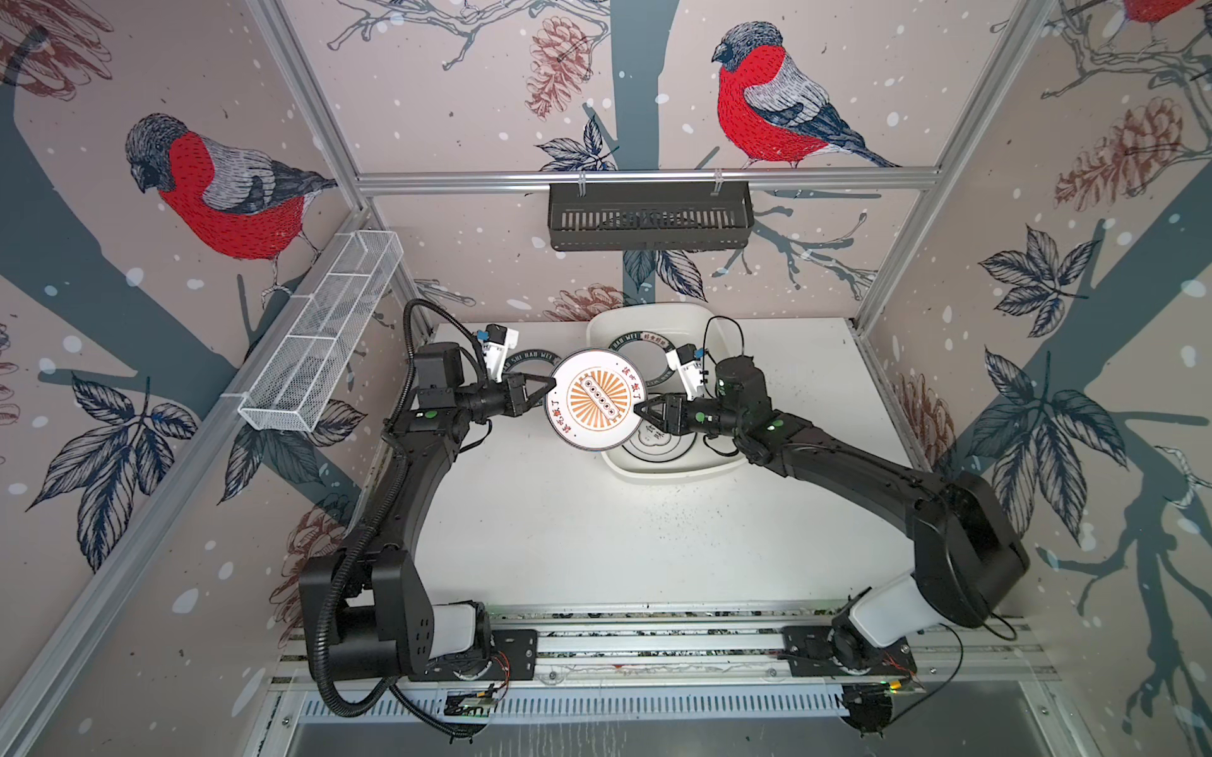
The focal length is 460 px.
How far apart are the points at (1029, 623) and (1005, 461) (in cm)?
27.2
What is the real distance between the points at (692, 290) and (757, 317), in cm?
20.4
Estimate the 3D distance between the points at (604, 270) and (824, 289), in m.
0.58
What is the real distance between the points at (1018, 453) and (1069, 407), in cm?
12.8
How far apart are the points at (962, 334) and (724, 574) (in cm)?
64.9
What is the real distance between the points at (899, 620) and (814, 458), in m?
0.22
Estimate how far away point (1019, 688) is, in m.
0.72
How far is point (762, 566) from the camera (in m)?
0.85
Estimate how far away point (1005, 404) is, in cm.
78.9
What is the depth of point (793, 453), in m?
0.60
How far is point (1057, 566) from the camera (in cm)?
70.5
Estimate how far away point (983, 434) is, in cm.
84.4
